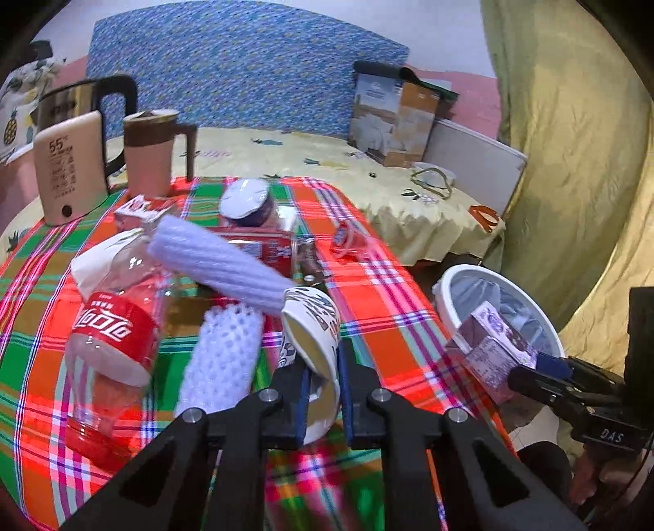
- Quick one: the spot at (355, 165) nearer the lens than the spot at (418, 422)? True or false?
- False
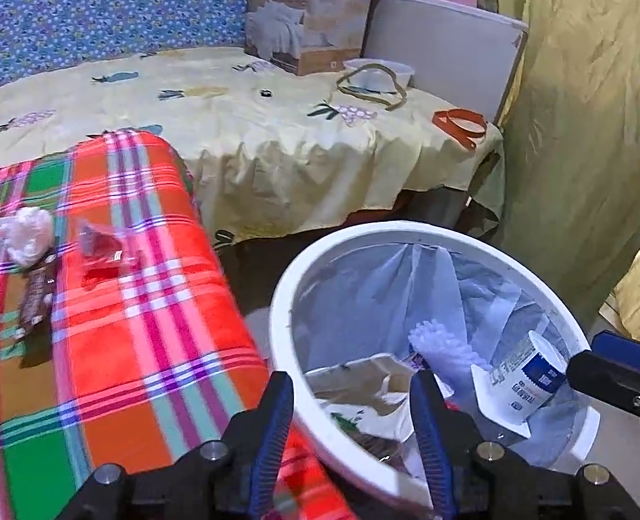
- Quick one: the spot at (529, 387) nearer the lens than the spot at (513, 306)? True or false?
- True
